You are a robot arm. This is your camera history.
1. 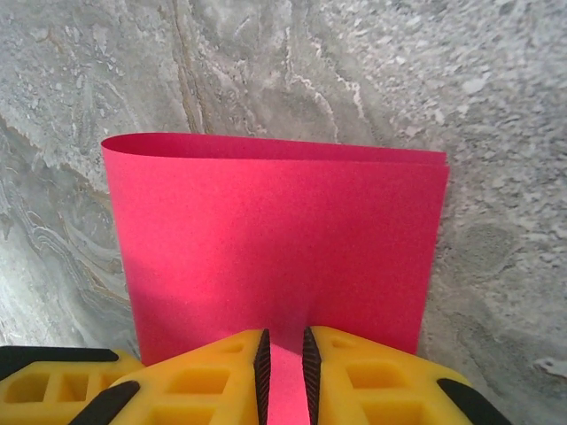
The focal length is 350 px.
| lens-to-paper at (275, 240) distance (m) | 0.083 |
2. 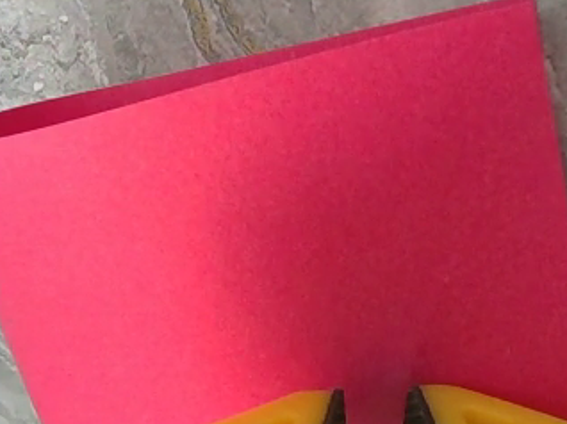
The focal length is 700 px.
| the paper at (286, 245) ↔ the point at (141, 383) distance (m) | 0.034 |
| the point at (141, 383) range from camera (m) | 0.105 |
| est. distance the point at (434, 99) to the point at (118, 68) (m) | 0.063 |
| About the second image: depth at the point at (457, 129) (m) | 0.074 |
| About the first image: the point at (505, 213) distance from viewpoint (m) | 0.067 |
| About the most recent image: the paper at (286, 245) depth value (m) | 0.087 |
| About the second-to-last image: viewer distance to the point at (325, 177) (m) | 0.075 |
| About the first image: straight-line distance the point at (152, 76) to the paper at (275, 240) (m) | 0.072 |
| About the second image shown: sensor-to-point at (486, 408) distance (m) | 0.081 |
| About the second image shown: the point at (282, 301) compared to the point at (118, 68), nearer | point at (282, 301) |
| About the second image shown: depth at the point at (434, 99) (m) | 0.074 |
